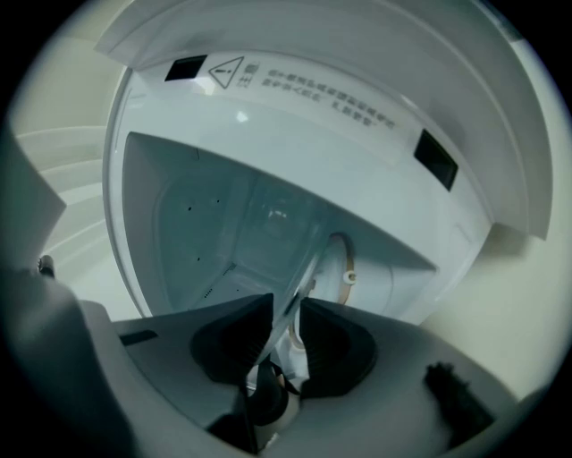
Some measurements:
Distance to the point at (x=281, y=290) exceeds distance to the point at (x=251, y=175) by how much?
Close to 107 millimetres.

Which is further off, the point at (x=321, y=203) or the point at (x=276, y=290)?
Farther: the point at (x=276, y=290)

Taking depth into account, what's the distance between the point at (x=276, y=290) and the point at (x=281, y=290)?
They're about 15 millimetres apart.

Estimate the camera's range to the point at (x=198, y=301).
The point at (x=198, y=301) sits about 217 millimetres away.

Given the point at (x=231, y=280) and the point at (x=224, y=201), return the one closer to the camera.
Should be the point at (x=224, y=201).

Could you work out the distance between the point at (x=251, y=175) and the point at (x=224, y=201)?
roughly 72 millimetres

